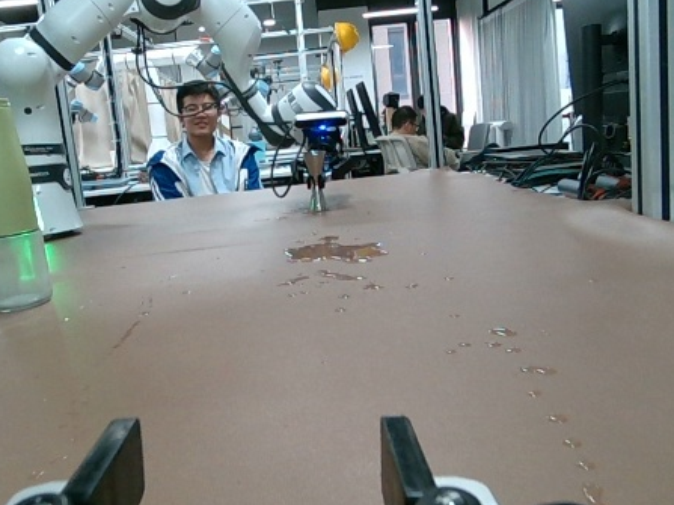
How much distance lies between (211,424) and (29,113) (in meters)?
0.996

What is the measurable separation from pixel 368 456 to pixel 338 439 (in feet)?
0.077

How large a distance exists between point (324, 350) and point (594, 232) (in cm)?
45.0

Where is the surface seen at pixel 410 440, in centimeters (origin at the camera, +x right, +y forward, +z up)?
(1.7, 14.2, -4.5)

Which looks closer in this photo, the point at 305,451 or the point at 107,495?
the point at 107,495

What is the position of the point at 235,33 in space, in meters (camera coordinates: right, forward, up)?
(-0.207, 1.163, 0.448)

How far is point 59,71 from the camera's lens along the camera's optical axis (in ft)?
3.621

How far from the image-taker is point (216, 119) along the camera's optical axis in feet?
8.002

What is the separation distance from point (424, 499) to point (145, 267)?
2.445 feet

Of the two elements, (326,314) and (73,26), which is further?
(73,26)

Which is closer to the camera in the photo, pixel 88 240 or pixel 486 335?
pixel 486 335

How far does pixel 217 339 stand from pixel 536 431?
26.5 cm

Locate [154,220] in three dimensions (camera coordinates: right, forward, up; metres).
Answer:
(-0.418, 1.312, 0.072)

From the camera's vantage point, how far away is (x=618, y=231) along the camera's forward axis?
0.727 m

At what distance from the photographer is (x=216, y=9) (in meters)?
1.157

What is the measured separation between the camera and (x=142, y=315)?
568mm

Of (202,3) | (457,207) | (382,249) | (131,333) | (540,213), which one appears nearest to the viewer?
(131,333)

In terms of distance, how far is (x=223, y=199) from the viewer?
162.5 centimetres

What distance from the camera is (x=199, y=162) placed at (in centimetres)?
242.7

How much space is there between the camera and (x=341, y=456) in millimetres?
295

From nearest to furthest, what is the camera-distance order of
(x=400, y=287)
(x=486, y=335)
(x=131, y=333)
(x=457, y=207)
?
1. (x=486, y=335)
2. (x=131, y=333)
3. (x=400, y=287)
4. (x=457, y=207)

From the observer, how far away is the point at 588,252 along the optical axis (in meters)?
0.644

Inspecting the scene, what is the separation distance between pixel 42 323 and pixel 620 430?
0.509 m
